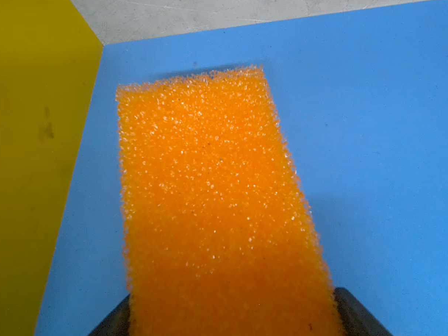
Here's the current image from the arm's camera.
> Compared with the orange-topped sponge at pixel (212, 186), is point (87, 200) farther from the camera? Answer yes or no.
yes
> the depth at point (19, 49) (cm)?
It's 11.6 cm away.
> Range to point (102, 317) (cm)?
11.1 cm, roughly.
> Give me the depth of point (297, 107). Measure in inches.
The camera is 5.1 in from point (297, 107).
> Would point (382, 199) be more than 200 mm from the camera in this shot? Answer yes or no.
no
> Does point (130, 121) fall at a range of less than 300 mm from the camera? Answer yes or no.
yes
